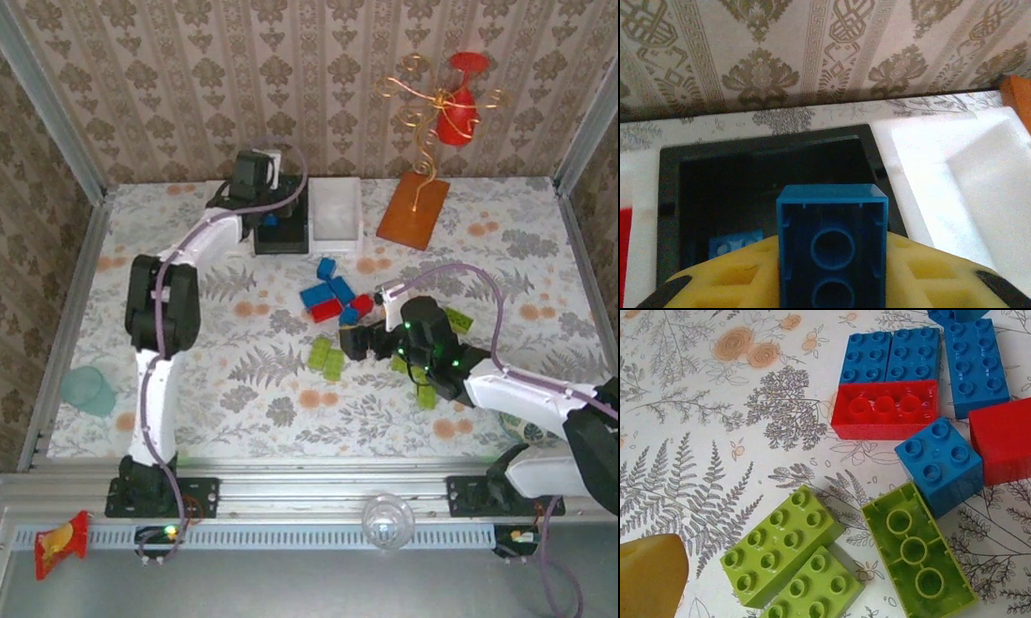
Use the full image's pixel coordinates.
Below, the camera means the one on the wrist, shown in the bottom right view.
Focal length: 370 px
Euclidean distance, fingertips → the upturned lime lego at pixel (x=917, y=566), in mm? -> 93
